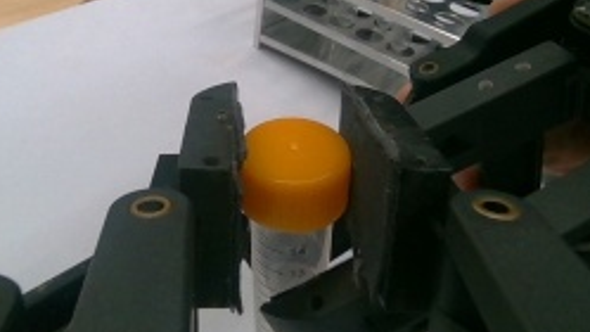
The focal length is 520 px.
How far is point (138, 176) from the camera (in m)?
0.29
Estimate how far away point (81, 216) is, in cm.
26.3
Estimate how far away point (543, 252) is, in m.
0.06
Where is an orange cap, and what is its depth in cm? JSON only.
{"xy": [297, 164], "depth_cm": 9.1}
